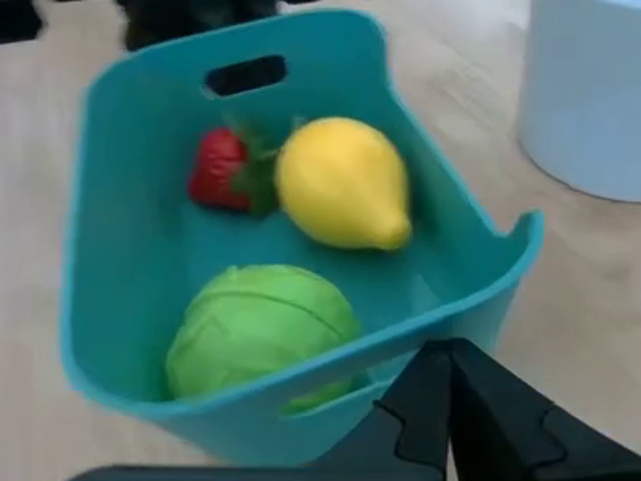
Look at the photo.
- Trimming a strip off just one side edge, which side, right or left, would you crop to cut out the yellow lemon but keep the small red strawberry near (230, 184)?
- Right
- If a person described the yellow lemon as being to the left of the small red strawberry near (230, 184) here, did they get it right?
- No
- A list sorted from nearest to farthest from the camera puts the small red strawberry near (230, 184) before the lime-green fruit near (270, 315). Is that order correct or wrong?
- Wrong
- Someone ordered these by distance from the lens, farthest first: the small red strawberry near (230, 184), then the lime-green fruit near (270, 315). Is that correct or wrong?
- Correct
